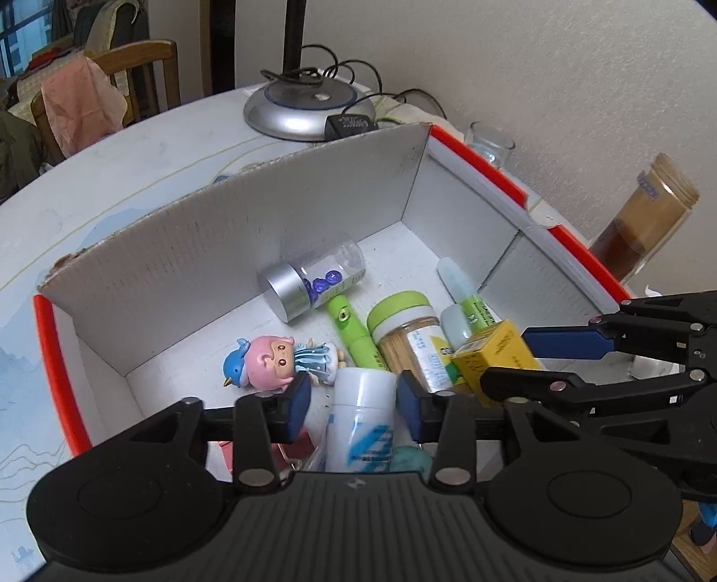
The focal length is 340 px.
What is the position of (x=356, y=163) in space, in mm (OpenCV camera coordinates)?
(1, -90, 210)

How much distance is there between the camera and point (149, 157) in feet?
1.051

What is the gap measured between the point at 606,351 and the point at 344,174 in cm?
19.0

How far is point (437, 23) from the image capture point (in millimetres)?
386

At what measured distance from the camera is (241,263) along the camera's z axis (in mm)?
206

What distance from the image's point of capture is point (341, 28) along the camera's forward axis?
50.4 cm

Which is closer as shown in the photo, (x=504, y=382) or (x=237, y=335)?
(x=504, y=382)

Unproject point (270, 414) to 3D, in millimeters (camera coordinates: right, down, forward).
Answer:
(-28, 38, 103)

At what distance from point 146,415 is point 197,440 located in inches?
5.75

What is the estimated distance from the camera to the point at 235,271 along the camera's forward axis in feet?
0.680

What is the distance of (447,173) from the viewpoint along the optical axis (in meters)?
0.238

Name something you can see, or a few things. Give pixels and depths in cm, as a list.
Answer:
- blue label (363, 421): 13.8 cm
- green marker-like tube (350, 327): 21.8 cm
- blue bird (235, 365): 18.6 cm
- green lid (399, 304): 21.0 cm

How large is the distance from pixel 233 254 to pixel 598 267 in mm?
230

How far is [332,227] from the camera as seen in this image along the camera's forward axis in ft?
0.807

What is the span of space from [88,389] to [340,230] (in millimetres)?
203

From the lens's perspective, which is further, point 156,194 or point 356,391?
point 156,194

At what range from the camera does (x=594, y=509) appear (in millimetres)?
40

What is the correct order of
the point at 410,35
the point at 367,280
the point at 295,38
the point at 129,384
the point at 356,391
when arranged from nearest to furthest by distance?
the point at 356,391
the point at 129,384
the point at 367,280
the point at 295,38
the point at 410,35
